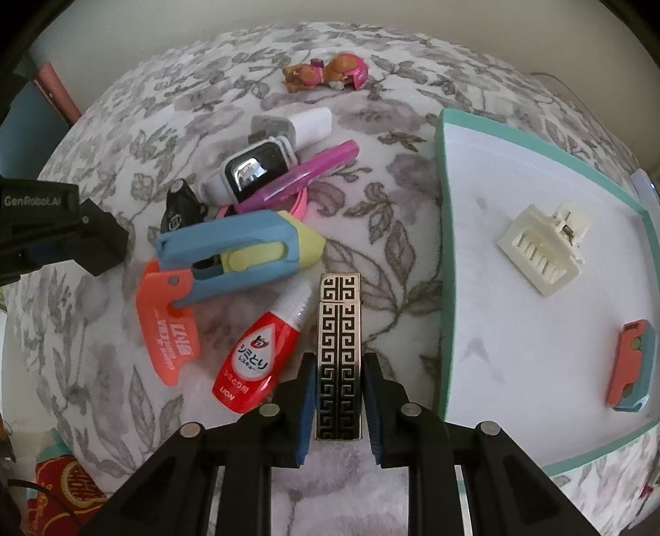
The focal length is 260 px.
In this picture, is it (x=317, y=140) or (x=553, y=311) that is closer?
(x=553, y=311)

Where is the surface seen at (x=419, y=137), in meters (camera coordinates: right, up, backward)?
(0.069, 0.105, -0.182)

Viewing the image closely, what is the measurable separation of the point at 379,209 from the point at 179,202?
0.405 ft

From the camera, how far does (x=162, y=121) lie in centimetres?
23.2

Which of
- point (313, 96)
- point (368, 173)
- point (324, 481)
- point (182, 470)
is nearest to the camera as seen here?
point (182, 470)

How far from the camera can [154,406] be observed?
12.2cm

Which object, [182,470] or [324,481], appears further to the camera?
[324,481]

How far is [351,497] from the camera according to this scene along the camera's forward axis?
0.325ft

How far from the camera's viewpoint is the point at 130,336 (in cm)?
14.0

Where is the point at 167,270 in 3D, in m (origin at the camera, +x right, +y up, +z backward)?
(-0.073, 0.000, -0.102)

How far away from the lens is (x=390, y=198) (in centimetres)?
16.2

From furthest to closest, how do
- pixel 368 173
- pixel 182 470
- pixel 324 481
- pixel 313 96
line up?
1. pixel 313 96
2. pixel 368 173
3. pixel 324 481
4. pixel 182 470

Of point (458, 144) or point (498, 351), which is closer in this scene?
point (498, 351)

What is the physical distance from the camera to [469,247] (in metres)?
0.143

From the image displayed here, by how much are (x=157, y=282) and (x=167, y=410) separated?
87 millimetres

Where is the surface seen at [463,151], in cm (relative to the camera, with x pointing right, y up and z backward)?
(10.1, 9.2, -16.9)

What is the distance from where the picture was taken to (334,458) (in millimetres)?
109

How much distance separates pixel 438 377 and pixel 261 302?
4.15 inches

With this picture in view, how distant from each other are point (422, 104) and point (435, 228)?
0.137 meters

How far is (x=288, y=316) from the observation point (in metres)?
0.121

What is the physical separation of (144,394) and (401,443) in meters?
0.160

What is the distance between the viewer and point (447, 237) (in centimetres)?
12.8

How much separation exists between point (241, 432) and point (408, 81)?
0.308 meters
